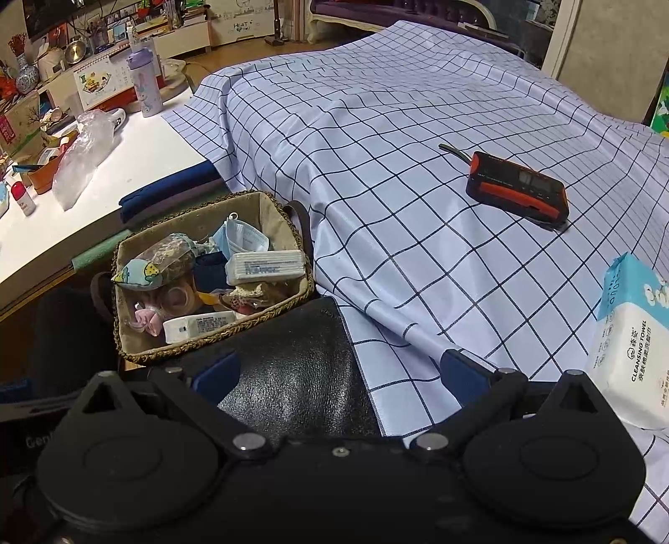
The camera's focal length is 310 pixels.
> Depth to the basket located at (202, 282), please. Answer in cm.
33.9cm
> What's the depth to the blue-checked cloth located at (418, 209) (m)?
0.300m
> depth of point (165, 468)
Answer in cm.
4.2cm
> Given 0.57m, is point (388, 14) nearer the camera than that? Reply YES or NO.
NO
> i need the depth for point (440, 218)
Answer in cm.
29.2cm
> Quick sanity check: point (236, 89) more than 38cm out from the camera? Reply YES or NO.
YES
